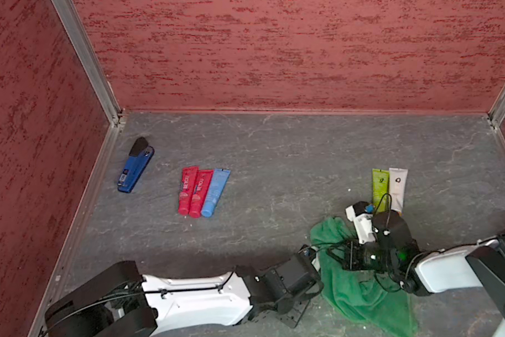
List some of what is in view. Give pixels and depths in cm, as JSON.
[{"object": "blue toothpaste tube", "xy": [219, 181], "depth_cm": 106.1}, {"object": "blue stapler", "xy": [141, 153], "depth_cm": 112.2}]
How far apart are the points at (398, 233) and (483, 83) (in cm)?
66.6
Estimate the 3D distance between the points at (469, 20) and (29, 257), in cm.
117.5
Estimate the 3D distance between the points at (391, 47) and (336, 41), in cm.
15.1
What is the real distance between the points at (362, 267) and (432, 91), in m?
0.611
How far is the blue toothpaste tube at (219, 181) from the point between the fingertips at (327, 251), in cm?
33.8
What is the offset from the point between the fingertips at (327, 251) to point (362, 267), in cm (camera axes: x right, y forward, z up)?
6.6, -9.1, -1.1
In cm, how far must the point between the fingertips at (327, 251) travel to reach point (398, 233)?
23.0
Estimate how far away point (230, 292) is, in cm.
57.8
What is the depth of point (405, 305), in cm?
85.8
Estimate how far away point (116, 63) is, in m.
1.128
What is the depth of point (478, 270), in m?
0.521
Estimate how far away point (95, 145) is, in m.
1.183
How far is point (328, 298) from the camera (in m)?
0.869
